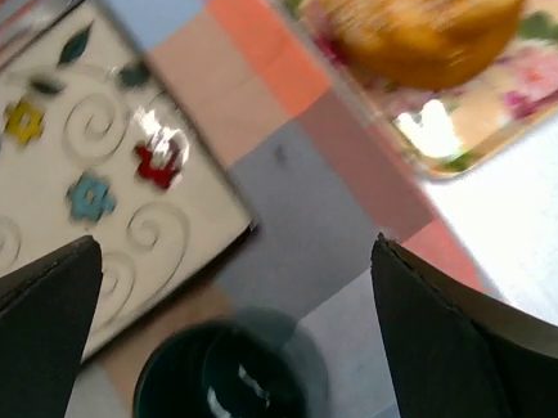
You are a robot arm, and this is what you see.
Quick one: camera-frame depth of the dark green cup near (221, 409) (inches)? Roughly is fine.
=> 11 in
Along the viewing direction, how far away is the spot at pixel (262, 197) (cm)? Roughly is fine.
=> 32 cm
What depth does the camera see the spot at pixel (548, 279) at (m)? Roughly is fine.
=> 0.29 m
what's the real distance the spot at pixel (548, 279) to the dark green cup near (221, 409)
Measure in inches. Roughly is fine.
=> 8 in
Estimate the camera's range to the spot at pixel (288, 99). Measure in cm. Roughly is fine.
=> 32 cm
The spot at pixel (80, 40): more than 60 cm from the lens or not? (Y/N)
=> N
